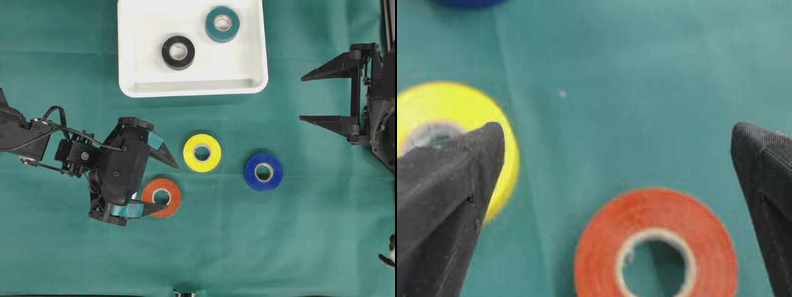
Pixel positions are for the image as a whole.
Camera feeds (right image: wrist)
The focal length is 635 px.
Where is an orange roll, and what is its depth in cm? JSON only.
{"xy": [598, 258], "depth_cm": 29.3}
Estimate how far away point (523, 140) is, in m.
0.331
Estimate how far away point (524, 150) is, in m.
0.329
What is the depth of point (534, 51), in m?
0.348
